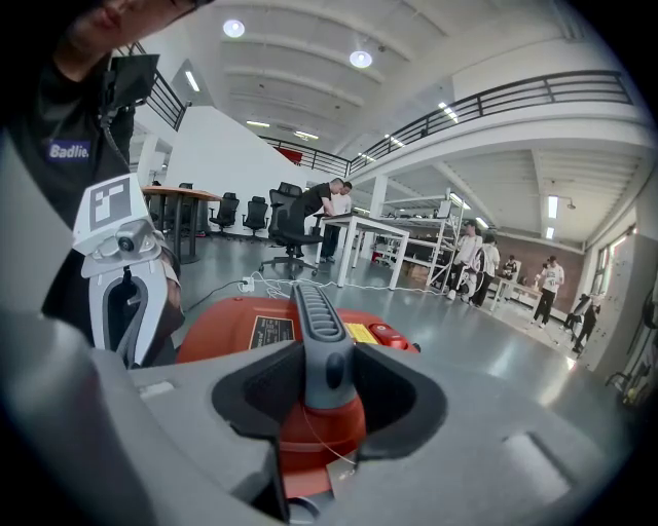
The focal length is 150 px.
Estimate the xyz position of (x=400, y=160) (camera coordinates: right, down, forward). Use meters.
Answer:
(1.526, -2.292, 2.890)

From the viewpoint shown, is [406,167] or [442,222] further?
[406,167]

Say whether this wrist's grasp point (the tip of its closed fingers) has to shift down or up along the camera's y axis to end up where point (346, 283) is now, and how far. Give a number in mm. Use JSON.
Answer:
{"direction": "down", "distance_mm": 159}

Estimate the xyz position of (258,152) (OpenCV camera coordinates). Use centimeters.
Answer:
(-183.6, -281.4, 319.1)

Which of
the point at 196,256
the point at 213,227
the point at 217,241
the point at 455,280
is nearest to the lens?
the point at 196,256

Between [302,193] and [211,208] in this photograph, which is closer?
[302,193]

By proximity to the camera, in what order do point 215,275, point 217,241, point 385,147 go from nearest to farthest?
point 215,275 < point 217,241 < point 385,147

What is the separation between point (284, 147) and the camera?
481.3 centimetres

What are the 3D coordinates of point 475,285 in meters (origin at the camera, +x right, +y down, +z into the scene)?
(2.353, 0.344, 1.978)

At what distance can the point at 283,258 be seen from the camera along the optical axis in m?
1.718

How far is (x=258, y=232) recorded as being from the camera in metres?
3.842

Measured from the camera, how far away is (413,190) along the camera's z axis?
440.2 centimetres

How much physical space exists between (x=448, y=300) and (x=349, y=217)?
1756mm

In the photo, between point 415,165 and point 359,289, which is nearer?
point 359,289

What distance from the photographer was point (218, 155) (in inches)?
104.04

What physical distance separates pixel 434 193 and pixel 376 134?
12.227 feet

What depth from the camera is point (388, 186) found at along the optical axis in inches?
171.36

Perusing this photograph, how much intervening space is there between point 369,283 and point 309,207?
4.206ft

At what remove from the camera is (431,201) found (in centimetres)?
258.6

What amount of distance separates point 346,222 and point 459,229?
222.3 cm

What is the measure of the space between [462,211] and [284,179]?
4.147 metres

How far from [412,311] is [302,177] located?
166.18 inches

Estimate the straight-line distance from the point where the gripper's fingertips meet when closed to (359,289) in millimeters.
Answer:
1531

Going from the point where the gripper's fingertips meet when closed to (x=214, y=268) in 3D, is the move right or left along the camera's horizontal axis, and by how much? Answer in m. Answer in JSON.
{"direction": "left", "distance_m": 1.178}

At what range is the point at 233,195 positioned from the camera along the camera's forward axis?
3.149 metres

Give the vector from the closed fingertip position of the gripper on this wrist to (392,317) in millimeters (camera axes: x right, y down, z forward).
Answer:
(467, 356, 988)

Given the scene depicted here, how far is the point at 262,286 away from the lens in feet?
3.952
